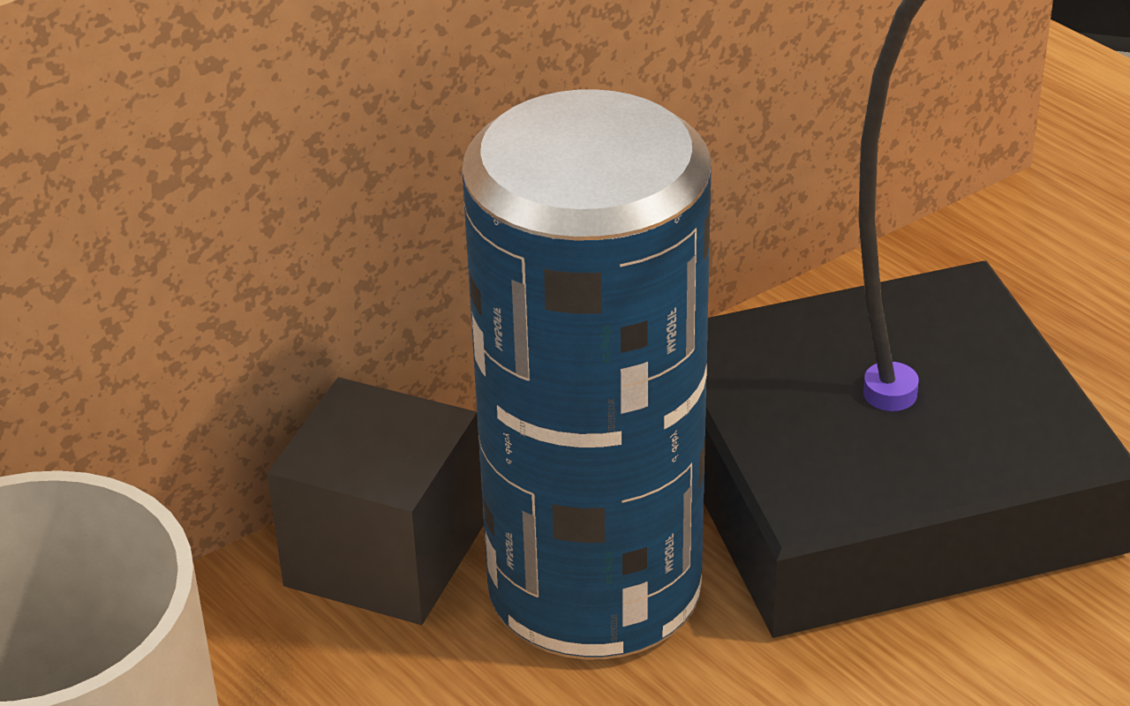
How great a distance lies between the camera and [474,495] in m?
0.574

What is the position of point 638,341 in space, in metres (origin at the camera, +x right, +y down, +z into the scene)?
(0.016, -0.003, 0.483)

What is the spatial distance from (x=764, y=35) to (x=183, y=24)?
6.92 inches

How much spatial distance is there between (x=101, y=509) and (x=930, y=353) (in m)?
0.224

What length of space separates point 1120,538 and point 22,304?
273 millimetres

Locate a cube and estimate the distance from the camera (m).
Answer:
(378, 499), 0.538 m

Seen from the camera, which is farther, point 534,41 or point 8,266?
point 534,41

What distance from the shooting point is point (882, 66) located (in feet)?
1.595

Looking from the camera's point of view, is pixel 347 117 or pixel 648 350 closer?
pixel 648 350

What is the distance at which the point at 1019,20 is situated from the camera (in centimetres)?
66.3

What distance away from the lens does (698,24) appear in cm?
58.4

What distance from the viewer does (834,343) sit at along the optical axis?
1.943ft

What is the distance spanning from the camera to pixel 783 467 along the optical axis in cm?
55.6

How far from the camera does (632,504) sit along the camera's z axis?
1.683 ft

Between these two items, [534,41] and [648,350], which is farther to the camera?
[534,41]

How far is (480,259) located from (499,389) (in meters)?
0.034

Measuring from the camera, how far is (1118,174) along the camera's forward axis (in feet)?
2.298

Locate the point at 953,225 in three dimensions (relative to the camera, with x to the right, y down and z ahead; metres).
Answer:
(0.117, -0.038, 0.682)
